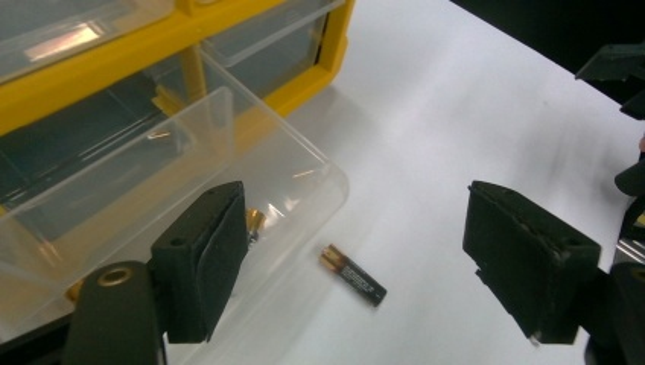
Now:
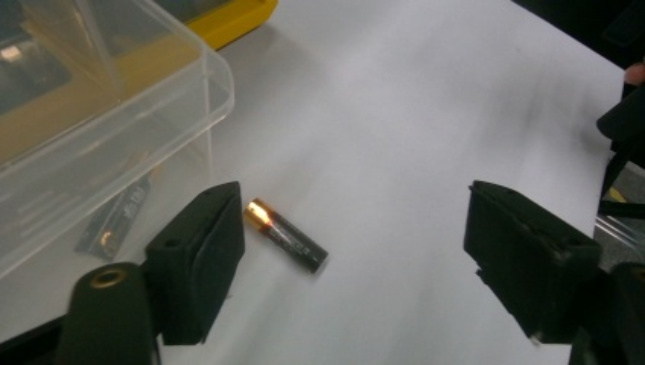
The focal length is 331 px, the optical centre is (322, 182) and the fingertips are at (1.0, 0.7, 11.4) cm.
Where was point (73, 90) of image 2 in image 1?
[192, 154]
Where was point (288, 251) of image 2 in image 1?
[356, 289]
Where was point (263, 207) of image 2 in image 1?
[337, 252]
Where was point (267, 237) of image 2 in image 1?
[340, 276]
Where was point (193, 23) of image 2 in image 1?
[275, 96]
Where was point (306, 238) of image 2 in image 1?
[370, 278]
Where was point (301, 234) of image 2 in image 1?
[366, 275]
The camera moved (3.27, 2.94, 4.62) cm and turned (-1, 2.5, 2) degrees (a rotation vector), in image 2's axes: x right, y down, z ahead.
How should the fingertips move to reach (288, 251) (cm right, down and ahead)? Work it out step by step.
Match in image 1: (356, 289)
Lens distortion: small
Without the rotation = (356, 289) rotated by (1, -2.5, -2) degrees = (345, 281)
Shift in x = 345 - 288 = 57 px
Pixels from centre = 345 - 322 = 23 px
Depth = (focal length × move right - pixels from centre × move ahead) / shift = (331 × 3.27 - 23 × 4.62) / 57 = (1082.37 - 106.26) / 57 = 976.11 / 57 = 17.1 cm
Right of the camera = (x - centre x) × depth / focal length = (288 - 322) × 17.1 / 331 = -1.8 cm
Down from the camera = (y - centre y) × depth / focal length = (251 - 182) × 17.1 / 331 = 3.6 cm
From the fingertips = (right, down, depth) - fingertips = (-1.8, 3.6, 17.1) - (1.0, 0.7, 11.4) = (-2.8, 2.9, 5.7) cm
Is that point where the fingertips would close? no
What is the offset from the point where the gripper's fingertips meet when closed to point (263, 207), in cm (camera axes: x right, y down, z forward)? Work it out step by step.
Match in image 1: (337, 252)
Lens distortion: small
Without the rotation = (337, 252) rotated by (1, -2.5, -2) degrees = (325, 246)
Shift in x = 325 - 263 = 62 px
Pixels from centre = 325 - 322 = 3 px
Depth = (focal length × move right - pixels from centre × move ahead) / shift = (331 × 3.27 - 3 × 4.62) / 62 = (1082.37 - 13.86) / 62 = 1068.51 / 62 = 17.2 cm
Right of the camera = (x - centre x) × depth / focal length = (263 - 322) × 17.2 / 331 = -3.1 cm
Down from the camera = (y - centre y) × depth / focal length = (207 - 182) × 17.2 / 331 = 1.3 cm
From the fingertips = (right, down, depth) - fingertips = (-3.1, 1.3, 17.2) - (1.0, 0.7, 11.4) = (-4.1, 0.6, 5.8) cm
Is that point where the fingertips would close? no
